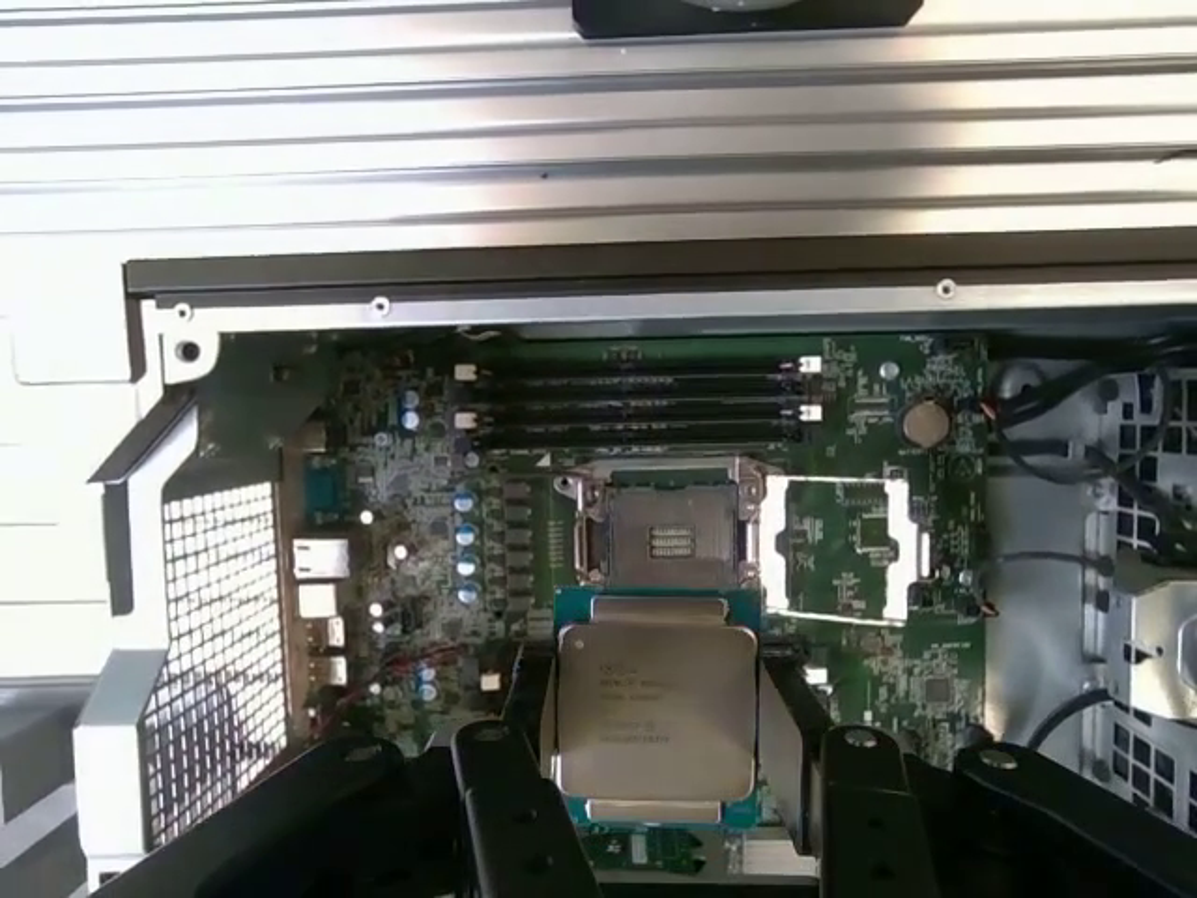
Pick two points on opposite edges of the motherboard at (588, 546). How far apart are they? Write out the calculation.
True span ≈ 28.4 cm
Edges: (349, 545), (983, 550)
Apparent span = √((983 - 349)² + (550 - 545)²) = 634 px
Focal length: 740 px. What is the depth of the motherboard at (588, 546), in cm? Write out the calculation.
Depth = focal length · true span / apparent span = 740 · 28.4 / 634 = 33.1 cm
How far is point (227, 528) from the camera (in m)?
0.264
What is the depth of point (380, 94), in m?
0.348
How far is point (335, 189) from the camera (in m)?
0.351
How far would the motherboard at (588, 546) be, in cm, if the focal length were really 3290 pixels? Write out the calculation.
Depth = focal length · true span / apparent span = 3290 · 28.4 / 634 = 147.4 cm
